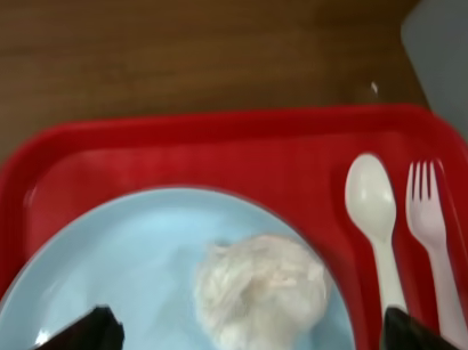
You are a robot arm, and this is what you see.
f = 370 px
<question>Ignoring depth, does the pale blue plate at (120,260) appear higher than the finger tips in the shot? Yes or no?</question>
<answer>Yes.</answer>
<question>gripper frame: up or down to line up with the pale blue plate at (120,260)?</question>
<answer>Down.</answer>
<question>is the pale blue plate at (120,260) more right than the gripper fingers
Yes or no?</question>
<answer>No.</answer>
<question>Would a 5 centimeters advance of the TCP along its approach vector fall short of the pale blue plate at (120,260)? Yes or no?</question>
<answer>Yes.</answer>
